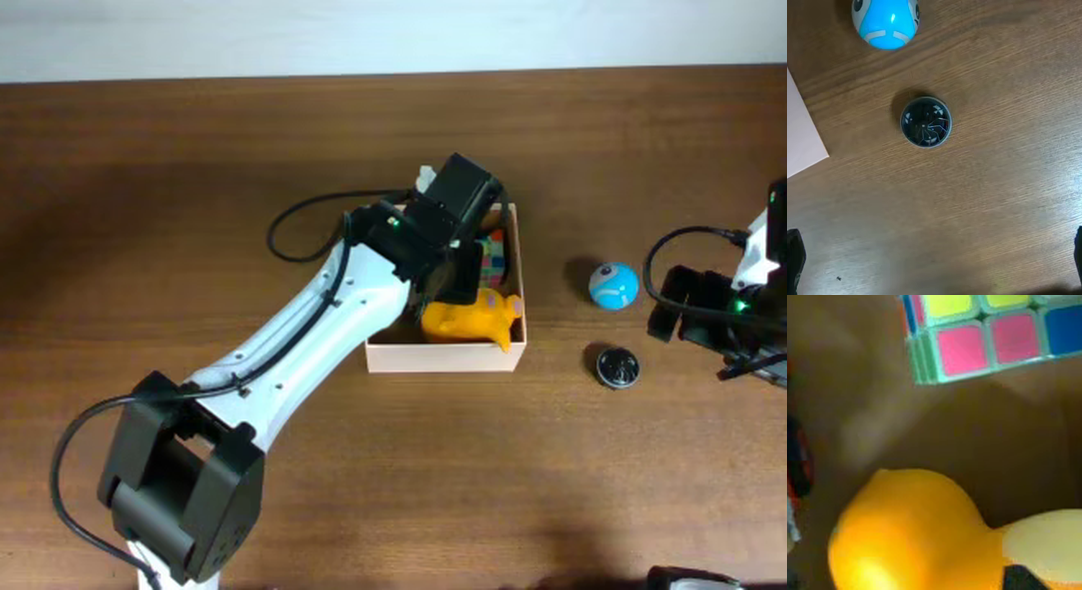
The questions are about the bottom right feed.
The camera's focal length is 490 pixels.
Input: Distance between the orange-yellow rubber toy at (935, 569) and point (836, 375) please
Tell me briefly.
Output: The distance is about 0.098m.
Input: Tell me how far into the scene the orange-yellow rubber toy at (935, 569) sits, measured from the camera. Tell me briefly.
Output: The depth is 0.159m.
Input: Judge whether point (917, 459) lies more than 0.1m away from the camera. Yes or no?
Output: yes
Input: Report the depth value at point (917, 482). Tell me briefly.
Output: Roughly 0.184m.
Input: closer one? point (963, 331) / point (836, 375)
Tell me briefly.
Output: I'd say point (963, 331).
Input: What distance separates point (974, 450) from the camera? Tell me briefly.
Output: Roughly 0.226m from the viewpoint.
